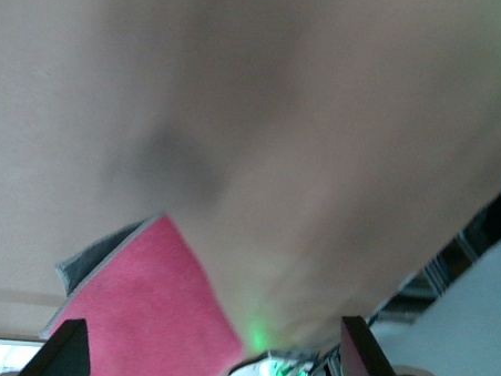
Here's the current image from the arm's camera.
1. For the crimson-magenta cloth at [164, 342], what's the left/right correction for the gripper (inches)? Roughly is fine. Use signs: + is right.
-2
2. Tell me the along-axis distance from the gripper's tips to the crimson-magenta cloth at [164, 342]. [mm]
210
